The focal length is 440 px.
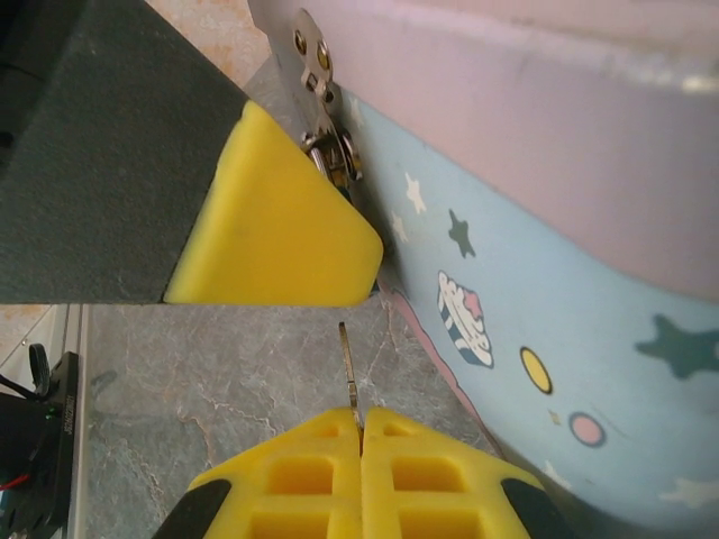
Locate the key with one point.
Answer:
[349,371]

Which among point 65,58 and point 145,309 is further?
point 145,309

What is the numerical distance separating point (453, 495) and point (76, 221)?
0.227ft

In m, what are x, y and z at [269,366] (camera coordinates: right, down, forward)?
(-0.052, 0.055, 0.241)

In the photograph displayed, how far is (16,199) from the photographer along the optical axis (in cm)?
6.6

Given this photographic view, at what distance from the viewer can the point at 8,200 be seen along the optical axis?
6.6cm

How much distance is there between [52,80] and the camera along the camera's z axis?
0.222 feet

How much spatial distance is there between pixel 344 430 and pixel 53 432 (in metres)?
0.38

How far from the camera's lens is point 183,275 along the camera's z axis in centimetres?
7.1

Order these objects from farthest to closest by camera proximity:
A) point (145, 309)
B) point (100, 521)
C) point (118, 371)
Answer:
point (145, 309) > point (118, 371) > point (100, 521)

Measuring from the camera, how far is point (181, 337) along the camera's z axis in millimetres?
323

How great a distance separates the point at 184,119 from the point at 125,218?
19mm

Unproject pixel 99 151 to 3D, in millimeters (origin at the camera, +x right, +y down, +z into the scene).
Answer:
(-42, -18, 69)

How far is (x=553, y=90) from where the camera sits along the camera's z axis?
0.04 metres

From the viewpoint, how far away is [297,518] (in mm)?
59

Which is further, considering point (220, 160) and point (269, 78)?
point (269, 78)

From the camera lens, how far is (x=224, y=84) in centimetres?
7.3
